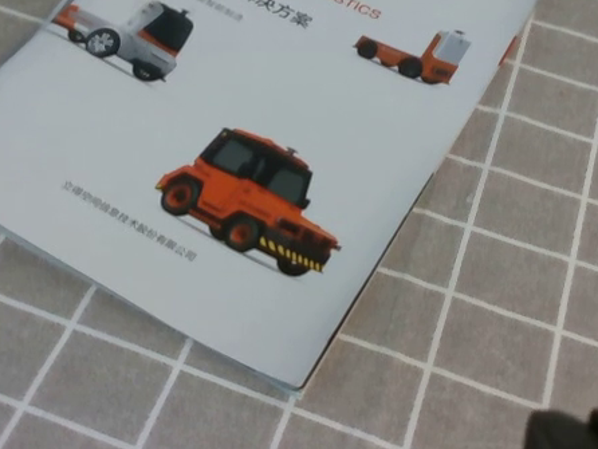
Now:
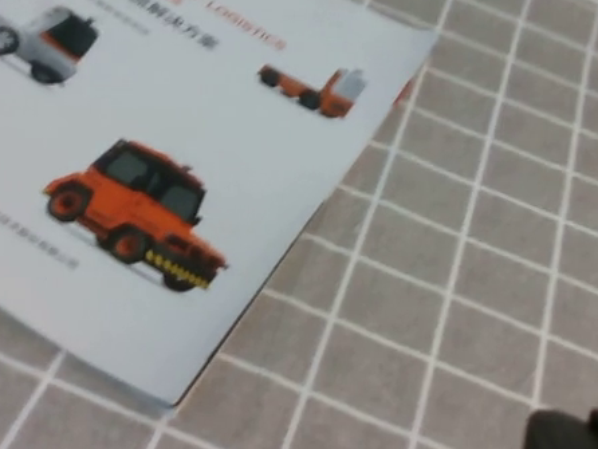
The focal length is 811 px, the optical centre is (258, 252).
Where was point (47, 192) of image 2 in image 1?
[160, 187]
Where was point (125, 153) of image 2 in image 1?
[230, 141]
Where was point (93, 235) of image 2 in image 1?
[206, 226]
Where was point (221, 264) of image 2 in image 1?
[334, 245]
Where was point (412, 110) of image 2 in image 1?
[520, 68]
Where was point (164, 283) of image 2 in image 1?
[279, 268]
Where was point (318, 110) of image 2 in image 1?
[419, 78]
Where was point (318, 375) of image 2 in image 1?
[439, 351]
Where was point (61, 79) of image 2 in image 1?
[161, 75]
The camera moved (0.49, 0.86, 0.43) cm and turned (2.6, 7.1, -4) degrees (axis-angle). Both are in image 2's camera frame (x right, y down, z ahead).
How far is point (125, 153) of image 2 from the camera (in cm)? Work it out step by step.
In image 1: (230, 141)
Lens distortion: small
With the camera's turn undone = (230, 141) rotated by (-2.6, -7.1, 4) degrees = (136, 172)
Parallax in y = 172 - 153 = 19 px
Pixels from centre = 172 - 252 = -80 px
Depth = (focal length * move down - pixels from centre * move ahead) / parallax = (811 * 0.86 - (-80) * 0.43) / 19 = (697.46 - (-34.4)) / 19 = 731.86 / 19 = 38.5 cm
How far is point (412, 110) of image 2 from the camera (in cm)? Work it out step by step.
In image 1: (520, 68)
Lens distortion: small
With the camera's turn undone = (520, 68) rotated by (-2.6, -7.1, 4) degrees = (421, 126)
Parallax in y = 126 - 110 = 16 px
Pixels from centre = 126 - 252 = -126 px
Depth = (focal length * move down - pixels from centre * move ahead) / parallax = (811 * 0.86 - (-126) * 0.43) / 16 = (697.46 - (-54.18)) / 16 = 751.64 / 16 = 47.0 cm
